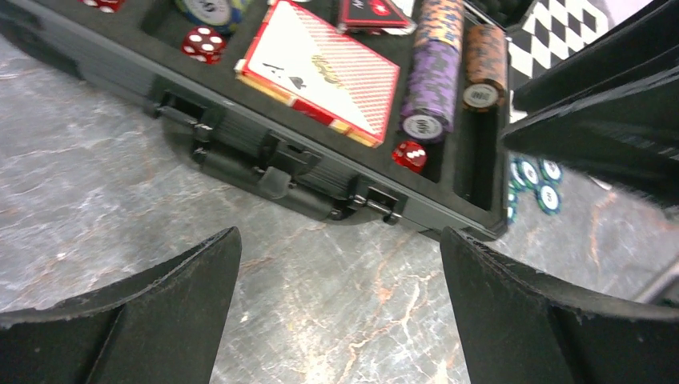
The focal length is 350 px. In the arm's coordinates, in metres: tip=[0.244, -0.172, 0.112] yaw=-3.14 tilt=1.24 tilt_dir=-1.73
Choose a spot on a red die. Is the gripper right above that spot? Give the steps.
Red die: at (203, 44)
Where the gripper would land: (278, 263)
Error right in the image ≈ -0.066 m
Error up in the image ≈ 0.108 m
Image right, in the arm's axes = (cos(yaw), sin(yaw)) = (cos(-3.14), sin(-3.14)) = (-1.000, -0.002)
Image up, in the arm's axes = (-sin(yaw), cos(yaw)) = (0.002, -1.000)
Move = error right × image right + error up × image up = -0.066 × (-1.000, -0.002) + 0.108 × (0.002, -1.000) = (0.066, -0.108) m
Goal = tip + move = (0.244, -0.172) + (0.066, -0.108) = (0.310, -0.280) m
Distance to move = √(0.066² + (-0.108)²) = 0.127 m
Lined up (within 0.02 m)? 0.127 ≥ 0.02, so no
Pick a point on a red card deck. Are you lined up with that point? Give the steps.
Red card deck: at (307, 64)
Where the gripper would land: (278, 263)
Error right in the image ≈ -0.009 m, after correcting for the viewing angle (in raw pixels, the point is right of the landing spot)
Error up in the image ≈ 0.105 m
Image right, in the arm's axes = (cos(yaw), sin(yaw)) = (cos(-3.14), sin(-3.14)) = (-1.000, -0.002)
Image up, in the arm's axes = (-sin(yaw), cos(yaw)) = (0.002, -1.000)
Move = error right × image right + error up × image up = -0.009 × (-1.000, -0.002) + 0.105 × (0.002, -1.000) = (0.009, -0.105) m
Goal = tip + move = (0.244, -0.172) + (0.009, -0.105) = (0.253, -0.277) m
Distance to move = √(0.009² + (-0.105)²) = 0.105 m
Lined up (within 0.02 m)? 0.105 ≥ 0.02, so no
